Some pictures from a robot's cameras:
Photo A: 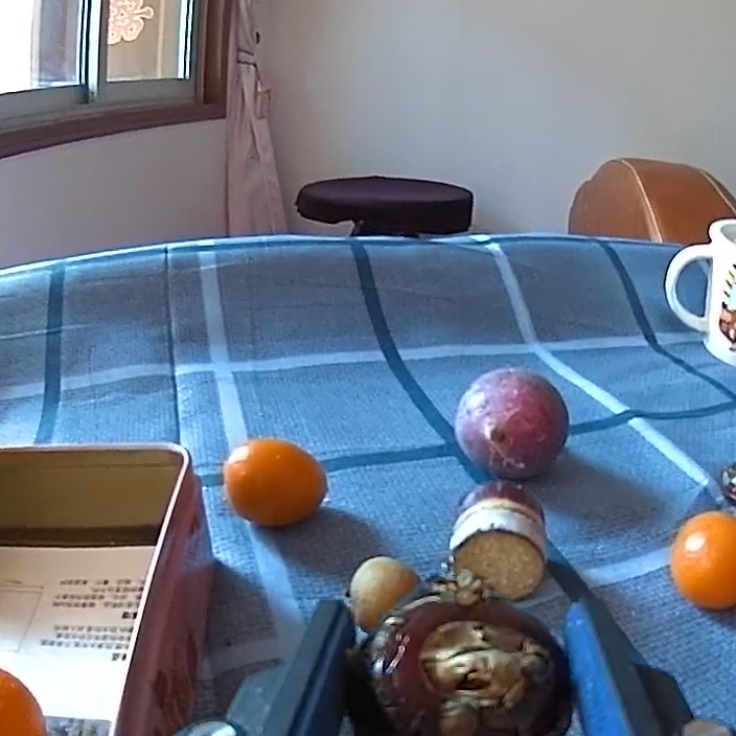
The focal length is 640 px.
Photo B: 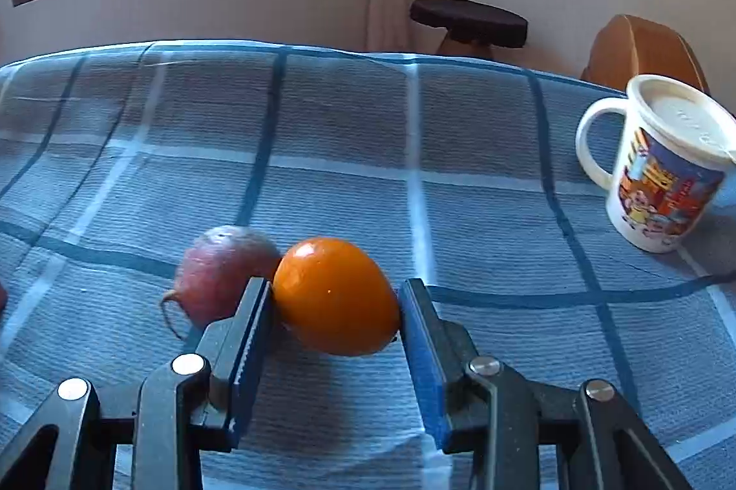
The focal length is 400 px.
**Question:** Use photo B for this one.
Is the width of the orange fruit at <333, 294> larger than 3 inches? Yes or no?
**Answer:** No.

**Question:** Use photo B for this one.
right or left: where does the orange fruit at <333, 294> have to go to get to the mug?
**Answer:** Right.

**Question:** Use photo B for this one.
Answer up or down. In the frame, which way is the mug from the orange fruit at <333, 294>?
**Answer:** Up.

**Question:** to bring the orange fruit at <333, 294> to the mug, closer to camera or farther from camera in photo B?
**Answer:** Farther.

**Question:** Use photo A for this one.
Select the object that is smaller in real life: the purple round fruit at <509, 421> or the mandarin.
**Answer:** The mandarin.

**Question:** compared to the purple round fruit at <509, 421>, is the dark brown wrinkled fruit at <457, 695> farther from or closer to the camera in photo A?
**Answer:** Closer.

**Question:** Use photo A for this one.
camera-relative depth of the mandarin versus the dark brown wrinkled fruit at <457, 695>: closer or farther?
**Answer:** Farther.

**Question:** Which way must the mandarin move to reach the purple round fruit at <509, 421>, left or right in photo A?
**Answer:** Left.

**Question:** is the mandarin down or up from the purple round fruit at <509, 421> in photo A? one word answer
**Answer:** Down.

